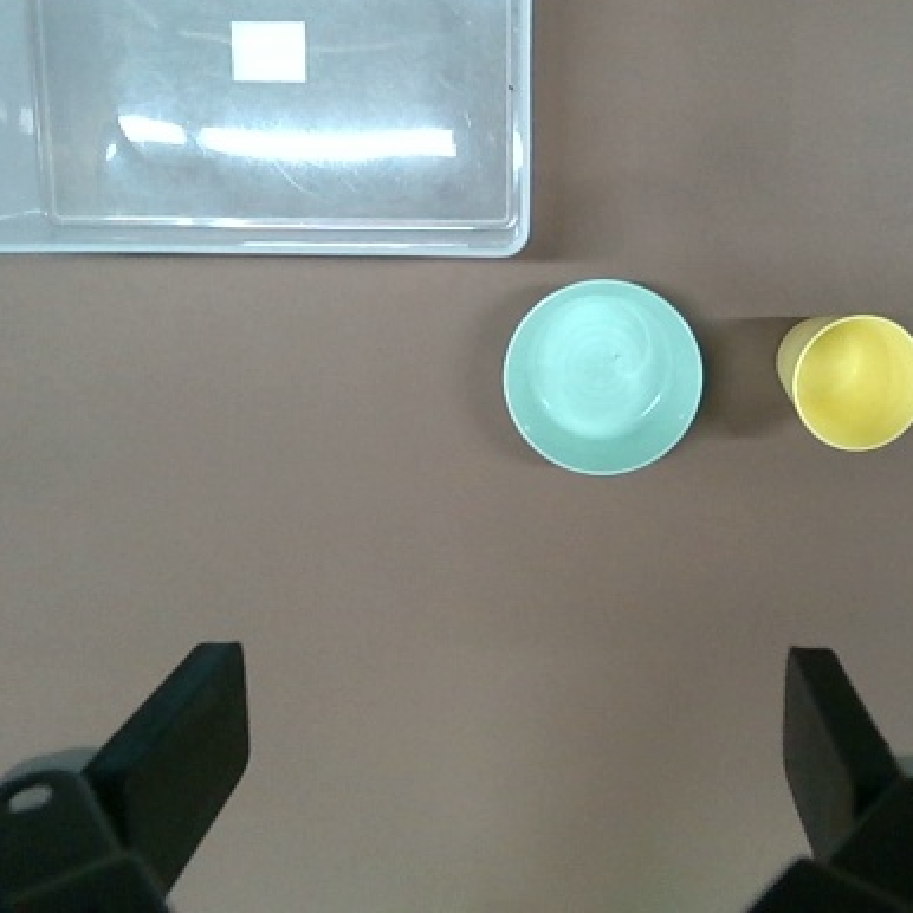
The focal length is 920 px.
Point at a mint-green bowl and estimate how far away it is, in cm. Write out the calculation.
Pixel: (604, 358)
Edge pixels: (504, 377), (701, 377)
Span in pixels = 701 − 504 = 197 px
Physical span ≈ 12.0 cm
Depth = focal length × physical span ÷ span in pixels = 920 × 12.0 ÷ 197 = 56.0 cm
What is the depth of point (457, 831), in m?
0.642
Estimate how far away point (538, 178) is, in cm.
57.2
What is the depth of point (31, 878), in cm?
8.7
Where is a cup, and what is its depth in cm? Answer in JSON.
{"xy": [852, 370], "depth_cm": 57.2}
